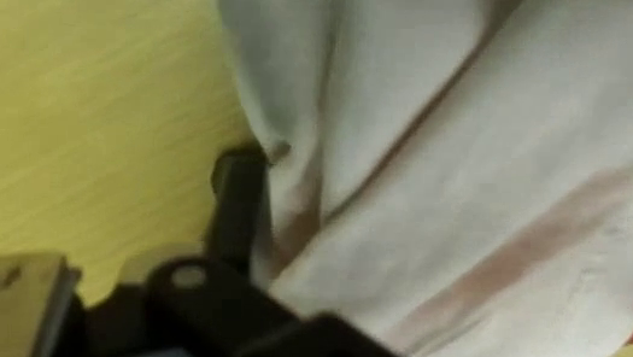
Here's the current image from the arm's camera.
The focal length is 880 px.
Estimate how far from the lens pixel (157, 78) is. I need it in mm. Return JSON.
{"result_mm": 254}
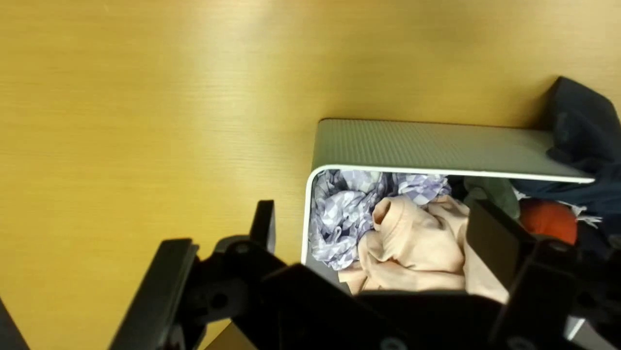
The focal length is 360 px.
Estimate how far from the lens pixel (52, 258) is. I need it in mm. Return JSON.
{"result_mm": 672}
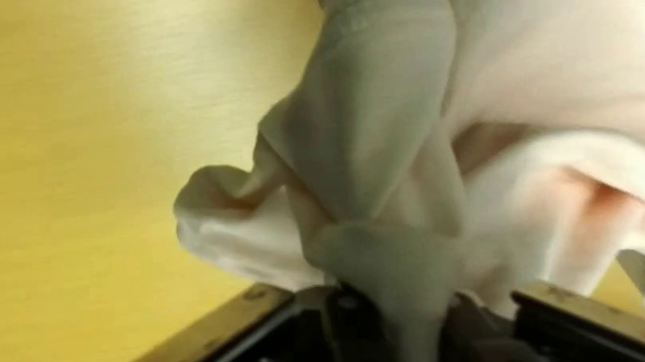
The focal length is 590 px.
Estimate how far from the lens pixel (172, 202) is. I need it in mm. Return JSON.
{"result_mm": 530}
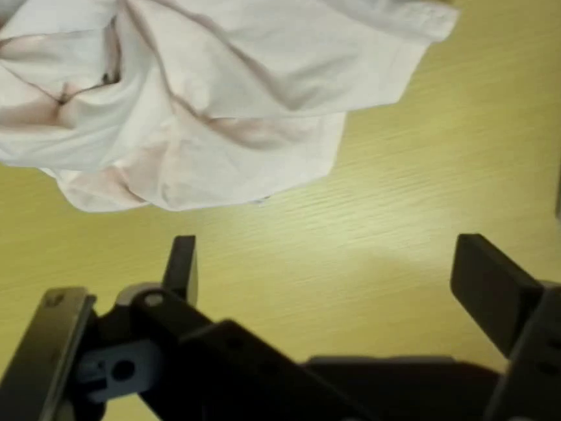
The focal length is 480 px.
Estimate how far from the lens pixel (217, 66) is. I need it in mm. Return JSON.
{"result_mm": 370}
